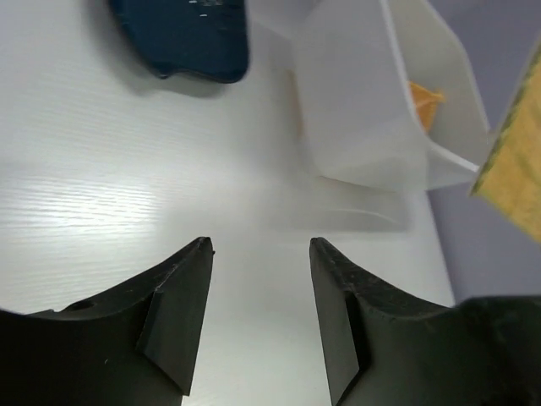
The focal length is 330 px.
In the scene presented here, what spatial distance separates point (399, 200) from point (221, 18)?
44.0cm

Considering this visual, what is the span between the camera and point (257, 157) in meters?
0.395

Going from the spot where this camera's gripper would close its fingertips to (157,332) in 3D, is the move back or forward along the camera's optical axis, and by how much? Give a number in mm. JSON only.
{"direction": "back", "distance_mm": 67}

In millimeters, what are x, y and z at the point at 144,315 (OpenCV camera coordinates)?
(-29, 25, 75)

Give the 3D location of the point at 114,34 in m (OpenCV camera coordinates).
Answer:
(-0.149, -0.163, 0.307)

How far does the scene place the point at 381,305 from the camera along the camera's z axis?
7.1 cm

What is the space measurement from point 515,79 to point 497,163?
580 millimetres

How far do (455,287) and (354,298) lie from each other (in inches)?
28.96

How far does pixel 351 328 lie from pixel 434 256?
679mm

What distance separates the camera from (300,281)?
0.390 meters

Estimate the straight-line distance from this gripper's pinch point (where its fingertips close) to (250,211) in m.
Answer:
0.217

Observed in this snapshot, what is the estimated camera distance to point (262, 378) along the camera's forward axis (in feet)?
1.043

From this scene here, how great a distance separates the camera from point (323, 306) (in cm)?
11.7

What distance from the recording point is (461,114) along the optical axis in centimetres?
58.4

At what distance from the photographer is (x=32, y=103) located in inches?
9.60

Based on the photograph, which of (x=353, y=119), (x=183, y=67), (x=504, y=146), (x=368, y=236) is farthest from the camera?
(x=368, y=236)

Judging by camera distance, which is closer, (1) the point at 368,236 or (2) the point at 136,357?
(2) the point at 136,357

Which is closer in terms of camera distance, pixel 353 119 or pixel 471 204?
pixel 353 119

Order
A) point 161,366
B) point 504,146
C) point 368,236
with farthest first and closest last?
point 368,236, point 504,146, point 161,366

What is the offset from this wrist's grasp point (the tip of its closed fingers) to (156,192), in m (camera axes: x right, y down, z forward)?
(-0.098, -0.030, 0.145)

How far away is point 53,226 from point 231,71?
0.788ft

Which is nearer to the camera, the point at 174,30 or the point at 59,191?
the point at 59,191

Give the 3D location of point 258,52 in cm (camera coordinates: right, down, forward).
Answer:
(-2.0, -21.4, 45.3)

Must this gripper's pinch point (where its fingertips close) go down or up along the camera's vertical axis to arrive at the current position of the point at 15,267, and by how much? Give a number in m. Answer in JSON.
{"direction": "down", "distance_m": 0.023}

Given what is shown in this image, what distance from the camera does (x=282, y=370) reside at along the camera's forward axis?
0.337 metres

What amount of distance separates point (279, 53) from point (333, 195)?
0.735ft

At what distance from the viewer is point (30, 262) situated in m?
0.218
